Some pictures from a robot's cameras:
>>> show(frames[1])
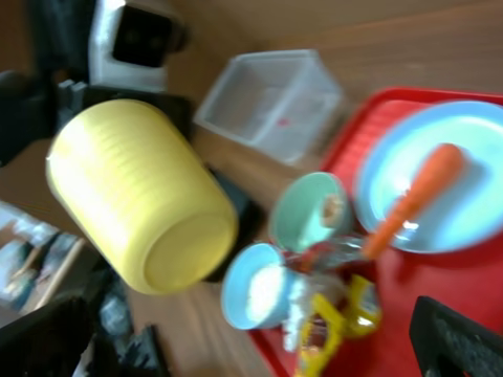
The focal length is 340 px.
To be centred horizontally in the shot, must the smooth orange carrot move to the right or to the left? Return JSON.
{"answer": "left"}
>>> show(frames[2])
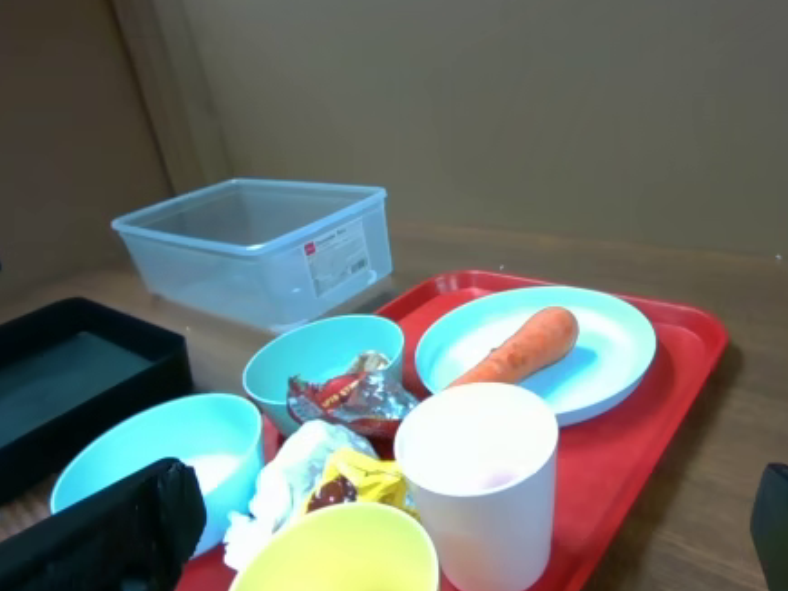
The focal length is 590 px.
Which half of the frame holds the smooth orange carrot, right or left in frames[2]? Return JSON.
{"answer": "right"}
